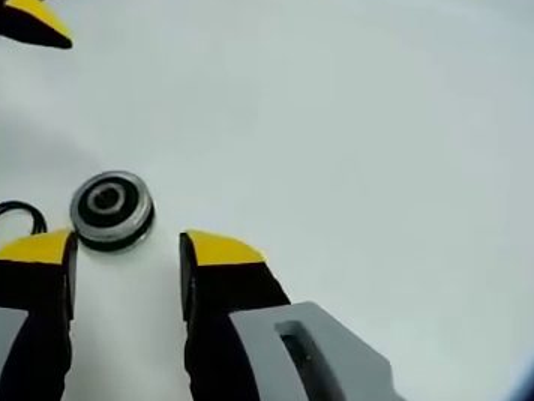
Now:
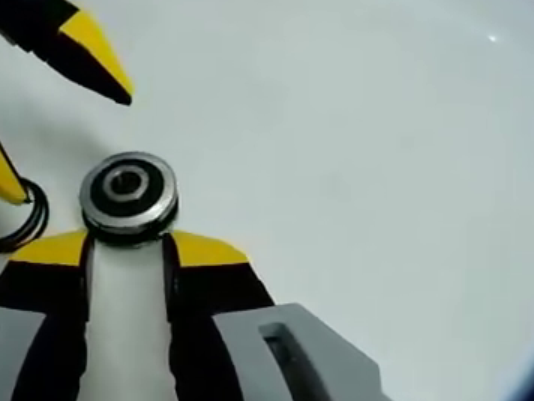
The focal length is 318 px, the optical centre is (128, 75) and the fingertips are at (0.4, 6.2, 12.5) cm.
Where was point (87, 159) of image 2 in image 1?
[75, 181]
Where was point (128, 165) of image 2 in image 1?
[108, 183]
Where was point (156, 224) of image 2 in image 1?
[133, 232]
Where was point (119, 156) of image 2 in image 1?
[100, 176]
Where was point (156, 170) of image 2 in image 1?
[132, 185]
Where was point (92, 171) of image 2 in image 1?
[78, 191]
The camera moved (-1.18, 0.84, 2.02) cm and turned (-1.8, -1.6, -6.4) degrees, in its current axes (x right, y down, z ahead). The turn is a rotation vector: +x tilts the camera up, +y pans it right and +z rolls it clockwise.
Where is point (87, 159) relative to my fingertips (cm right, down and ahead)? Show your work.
In image 1: (75, 181)
Lens distortion: too large to triangulate
Depth by eye: about 16.9 cm
Right of the camera = (x - centre x) * depth / focal length = (87 - 128) * 16.9 / 318 = -2.2 cm
Down from the camera = (y - centre y) * depth / focal length = (159 - 75) * 16.9 / 318 = 4.5 cm
From the fingertips = (right, down, depth) - fingertips = (-2.2, 4.5, 16.9) - (0.4, 6.2, 12.5) = (-2.6, -1.7, 4.4) cm
Between the fingers? no
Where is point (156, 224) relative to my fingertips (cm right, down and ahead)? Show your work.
In image 1: (133, 232)
Lens distortion: too large to triangulate
Depth by eye: about 11.5 cm
Right of the camera: about 1.1 cm
Down from the camera: about 5.9 cm
From the fingertips = (right, down, depth) - fingertips = (1.1, 5.9, 11.5) - (0.4, 6.2, 12.5) = (0.7, -0.3, -1.0) cm
Between the fingers? yes
